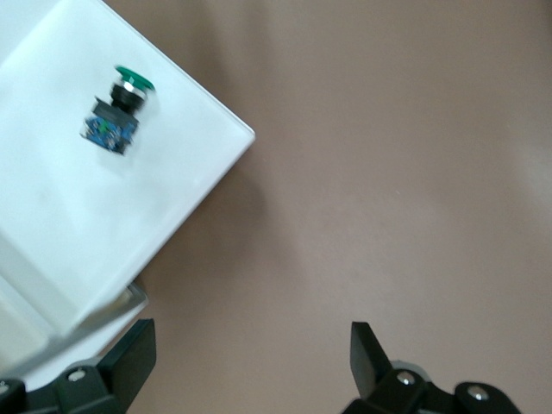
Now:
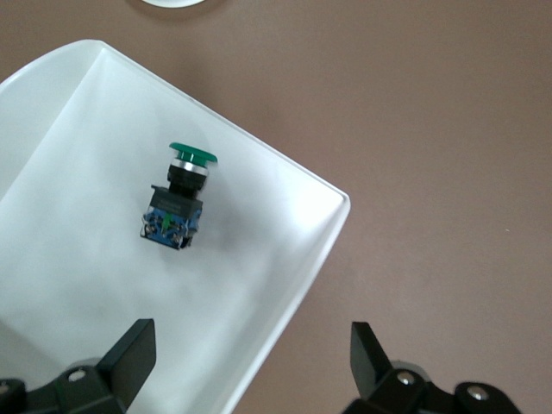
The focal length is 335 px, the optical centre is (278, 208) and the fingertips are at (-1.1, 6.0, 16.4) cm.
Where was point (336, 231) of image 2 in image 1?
[237, 157]
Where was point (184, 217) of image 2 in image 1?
[117, 126]
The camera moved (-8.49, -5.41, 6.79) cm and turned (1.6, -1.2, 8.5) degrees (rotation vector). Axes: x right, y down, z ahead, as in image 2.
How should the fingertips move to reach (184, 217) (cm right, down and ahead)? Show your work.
In image 1: (117, 126)
Lens distortion: small
Without the rotation = (117, 126) rotated by (-1.6, 1.2, -8.5) degrees = (117, 160)
Parallax in x = 117 - 184 = -67 px
Pixels from centre = 117 - 278 = -161 px
Depth = (focal length * move right - pixels from centre * move ahead) / parallax = (335 * (-8.49) - (-161) * 6.79) / (-67) = (-2844.15 - (-1093.19)) / (-67) = -1750.96 / (-67) = 26.1 cm
Right of the camera = (x - centre x) * depth / focal length = (184 - 278) * 26.1 / 335 = -7.3 cm
Down from the camera = (y - centre y) * depth / focal length = (217 - 208) * 26.1 / 335 = 0.7 cm
From the fingertips = (right, down, depth) - fingertips = (-7.3, 0.7, 26.1) - (-1.1, 6.0, 16.4) = (-6.2, -5.3, 9.7) cm
If I closed now, would that point be between the fingertips? no
